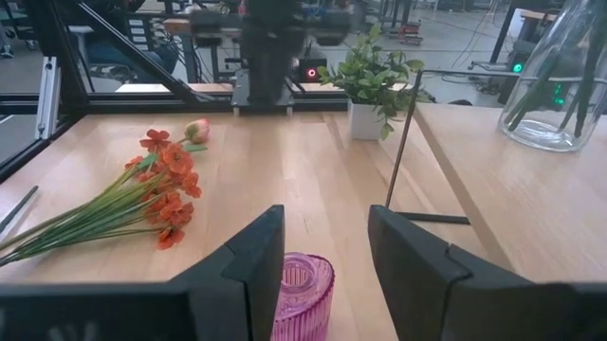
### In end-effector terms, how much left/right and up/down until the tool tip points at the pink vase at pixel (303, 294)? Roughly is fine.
left by 1 centimetre, down by 9 centimetres

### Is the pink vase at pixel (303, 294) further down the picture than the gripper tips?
yes

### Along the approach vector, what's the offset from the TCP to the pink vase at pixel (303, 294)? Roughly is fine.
7 centimetres

